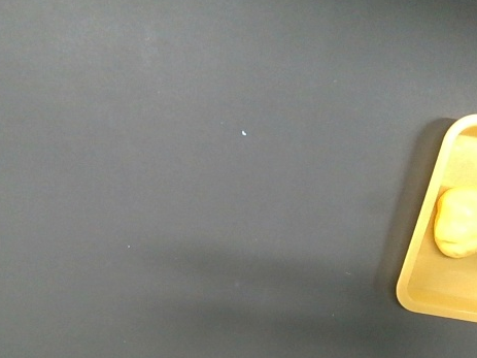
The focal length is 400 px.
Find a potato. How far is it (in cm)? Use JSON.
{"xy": [465, 222], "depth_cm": 49.3}
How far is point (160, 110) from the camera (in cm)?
50.9
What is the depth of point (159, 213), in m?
0.54
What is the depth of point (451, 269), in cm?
55.6
